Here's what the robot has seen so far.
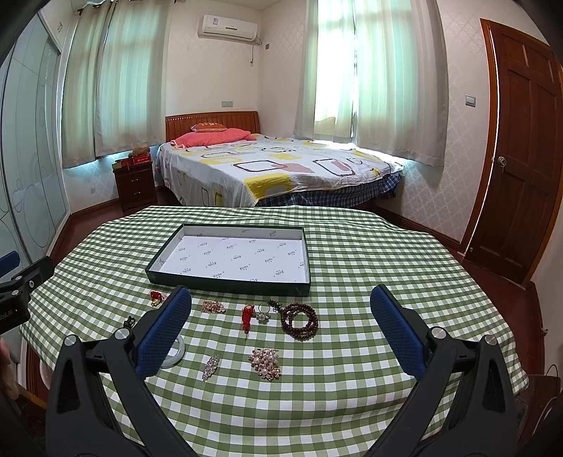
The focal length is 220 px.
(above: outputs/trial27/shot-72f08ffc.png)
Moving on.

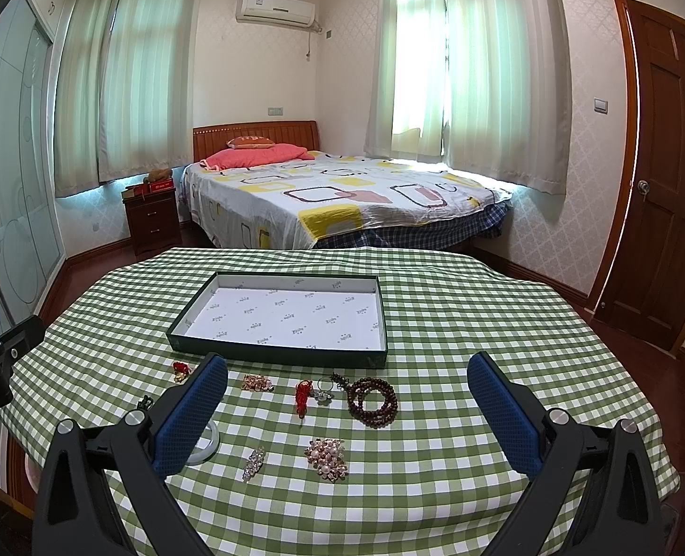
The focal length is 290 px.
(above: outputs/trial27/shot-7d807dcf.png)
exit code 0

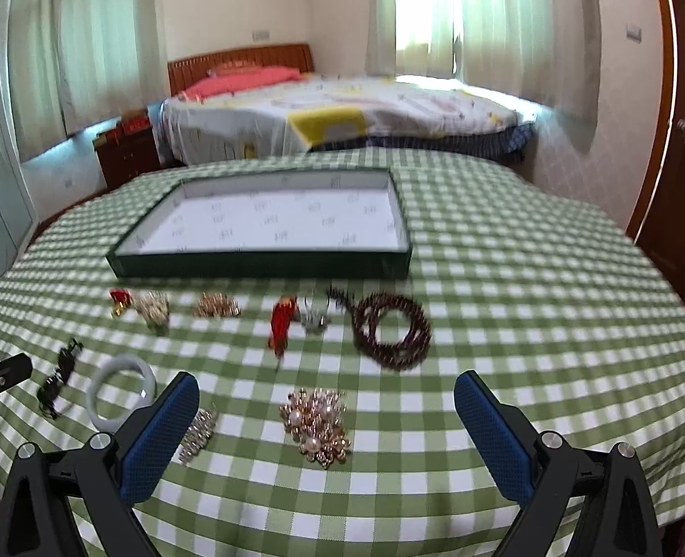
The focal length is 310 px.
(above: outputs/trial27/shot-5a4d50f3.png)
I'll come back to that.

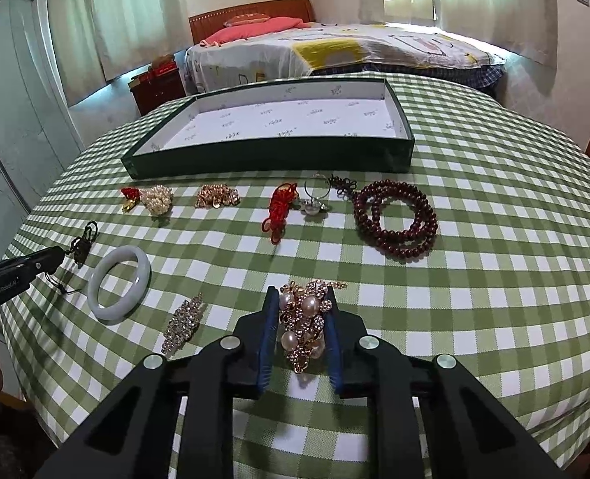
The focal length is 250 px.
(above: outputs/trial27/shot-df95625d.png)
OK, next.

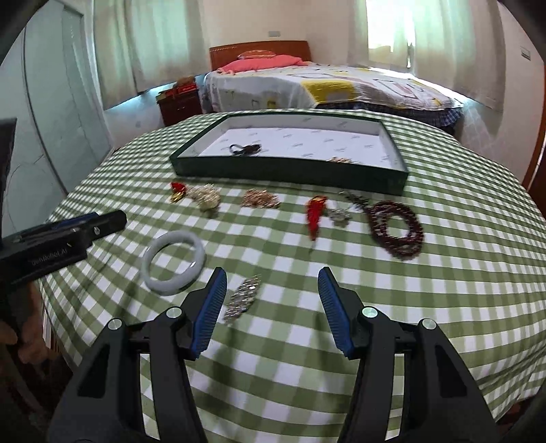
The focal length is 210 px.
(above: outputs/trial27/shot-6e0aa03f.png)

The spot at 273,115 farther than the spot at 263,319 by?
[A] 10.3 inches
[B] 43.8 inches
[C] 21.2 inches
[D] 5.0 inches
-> A
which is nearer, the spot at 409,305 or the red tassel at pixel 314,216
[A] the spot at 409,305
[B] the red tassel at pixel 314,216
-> A
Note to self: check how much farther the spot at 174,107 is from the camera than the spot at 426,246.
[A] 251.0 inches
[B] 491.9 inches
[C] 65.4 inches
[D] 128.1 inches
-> C
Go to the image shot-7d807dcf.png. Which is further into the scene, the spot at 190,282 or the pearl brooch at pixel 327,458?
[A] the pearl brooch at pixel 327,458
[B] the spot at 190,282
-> B
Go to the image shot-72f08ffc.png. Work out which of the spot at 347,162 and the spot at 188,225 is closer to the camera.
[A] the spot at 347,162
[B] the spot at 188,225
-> B
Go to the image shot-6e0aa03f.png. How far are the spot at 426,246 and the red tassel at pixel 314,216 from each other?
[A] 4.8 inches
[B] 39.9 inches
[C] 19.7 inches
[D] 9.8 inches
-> A
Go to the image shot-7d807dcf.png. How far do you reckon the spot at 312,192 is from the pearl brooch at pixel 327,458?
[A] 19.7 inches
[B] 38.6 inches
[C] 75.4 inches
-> B
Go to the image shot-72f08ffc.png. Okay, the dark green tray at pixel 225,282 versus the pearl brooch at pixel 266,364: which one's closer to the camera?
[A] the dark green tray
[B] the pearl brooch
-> B
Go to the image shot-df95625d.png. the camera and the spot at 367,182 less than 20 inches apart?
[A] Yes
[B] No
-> A
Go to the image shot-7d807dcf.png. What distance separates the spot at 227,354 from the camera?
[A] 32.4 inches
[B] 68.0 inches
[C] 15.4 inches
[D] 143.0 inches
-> C
